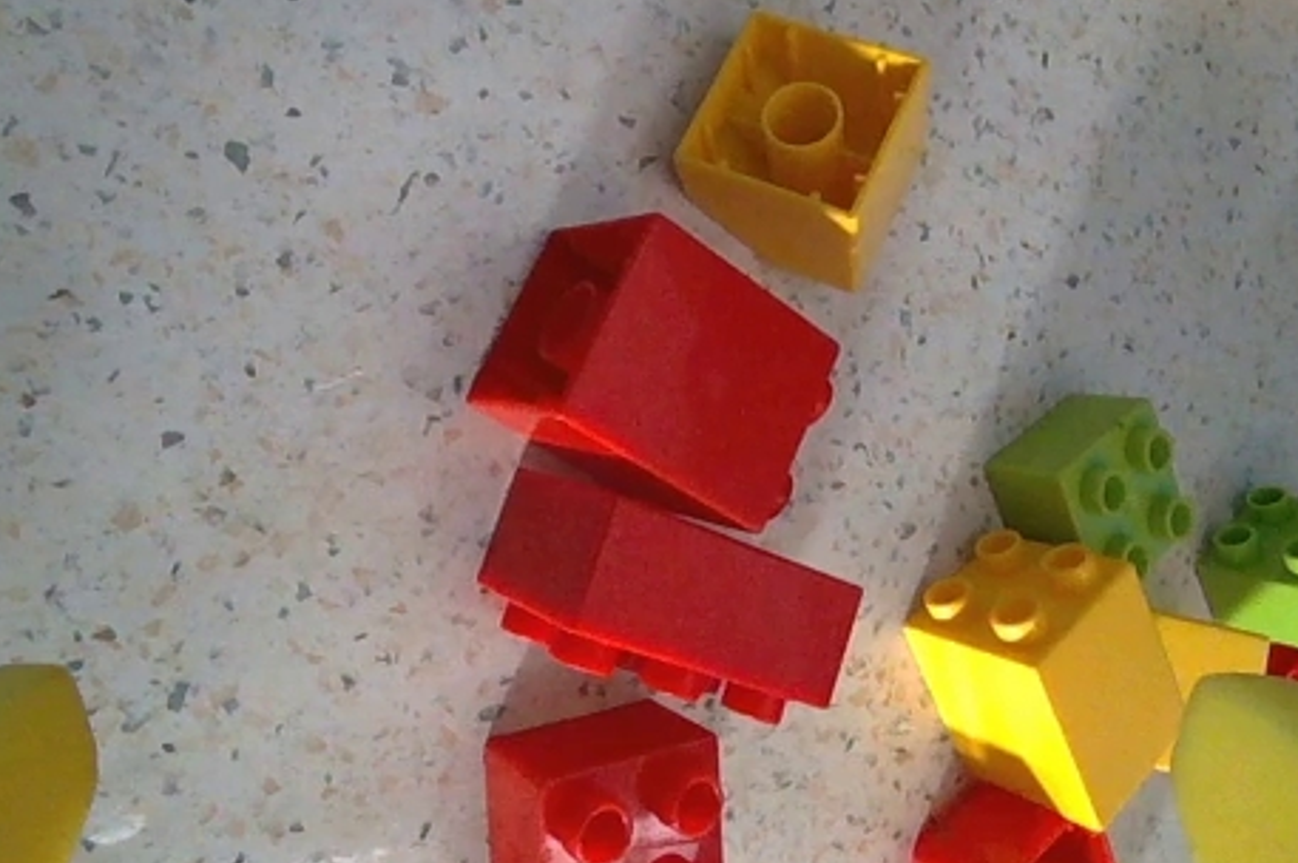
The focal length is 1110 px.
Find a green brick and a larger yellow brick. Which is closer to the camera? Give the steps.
Green brick: at (1089, 472), depth ≈ 21.5 cm
Larger yellow brick: at (1040, 648), depth ≈ 19.3 cm
Comparison: 19.3 < 21.5
Closer: larger yellow brick
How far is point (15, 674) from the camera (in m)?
0.09
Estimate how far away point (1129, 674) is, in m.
0.20
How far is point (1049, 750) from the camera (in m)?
0.20
